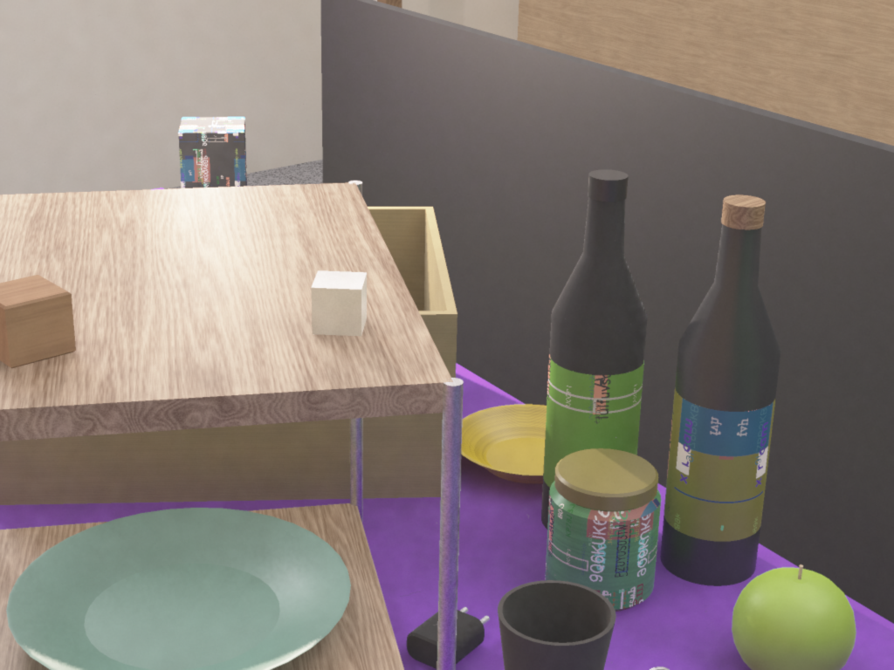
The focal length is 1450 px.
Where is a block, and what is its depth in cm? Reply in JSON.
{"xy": [339, 303], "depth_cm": 81.0}
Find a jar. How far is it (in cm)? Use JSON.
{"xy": [604, 524], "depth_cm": 105.8}
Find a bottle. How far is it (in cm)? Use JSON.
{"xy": [595, 341], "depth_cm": 112.1}
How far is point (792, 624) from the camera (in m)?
0.971
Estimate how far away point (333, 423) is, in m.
1.221
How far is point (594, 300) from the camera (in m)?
1.119
